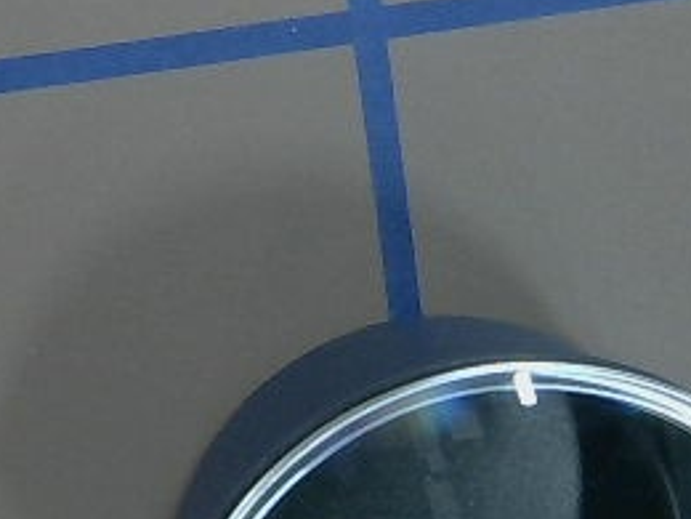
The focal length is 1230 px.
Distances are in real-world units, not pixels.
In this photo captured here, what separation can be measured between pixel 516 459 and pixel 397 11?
0.451 ft

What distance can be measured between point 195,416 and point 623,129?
155mm

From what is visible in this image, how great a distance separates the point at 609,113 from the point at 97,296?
0.537 feet

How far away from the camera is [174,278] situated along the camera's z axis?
36.7cm

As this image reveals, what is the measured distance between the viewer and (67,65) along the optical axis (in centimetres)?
35.4

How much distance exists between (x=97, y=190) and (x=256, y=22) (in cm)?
6.9

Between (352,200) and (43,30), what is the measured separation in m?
0.10

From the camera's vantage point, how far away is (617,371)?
30.3 cm

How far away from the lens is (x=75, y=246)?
1.186ft

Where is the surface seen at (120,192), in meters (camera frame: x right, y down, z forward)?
(-0.066, -0.019, 0.361)

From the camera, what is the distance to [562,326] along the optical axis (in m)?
0.39

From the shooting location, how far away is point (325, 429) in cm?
28.8

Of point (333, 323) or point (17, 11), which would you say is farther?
point (333, 323)

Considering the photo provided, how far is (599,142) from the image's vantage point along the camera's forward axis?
382 millimetres

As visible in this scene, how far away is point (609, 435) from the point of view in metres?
0.39

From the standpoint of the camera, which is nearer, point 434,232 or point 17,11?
point 17,11

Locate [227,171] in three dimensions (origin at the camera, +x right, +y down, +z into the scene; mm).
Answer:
(-35, -26, 366)

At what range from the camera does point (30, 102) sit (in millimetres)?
354

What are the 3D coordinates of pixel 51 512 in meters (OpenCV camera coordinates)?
(-0.088, 0.076, 0.371)

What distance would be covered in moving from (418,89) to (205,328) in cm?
9.6
